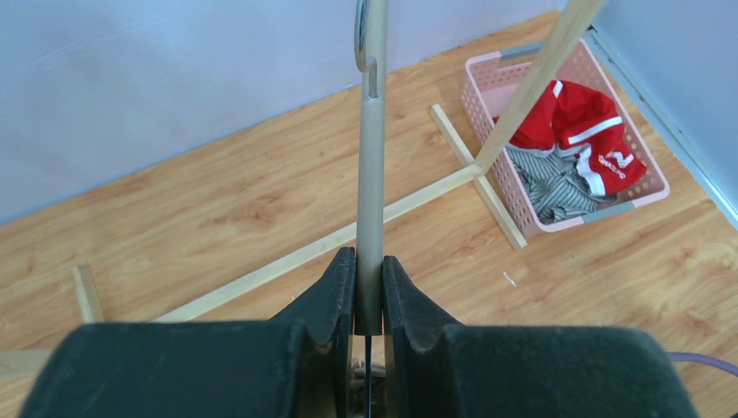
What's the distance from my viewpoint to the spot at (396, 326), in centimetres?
About 7.7 cm from the camera.
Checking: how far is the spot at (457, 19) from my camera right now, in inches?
24.6 in or so.
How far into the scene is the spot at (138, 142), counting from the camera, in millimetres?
It's 545 mm away.
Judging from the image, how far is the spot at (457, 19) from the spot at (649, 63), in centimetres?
That's roughly 39.7 cm.
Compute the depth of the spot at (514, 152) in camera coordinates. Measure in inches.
Its depth is about 23.0 in.
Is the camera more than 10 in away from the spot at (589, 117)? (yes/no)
Yes.
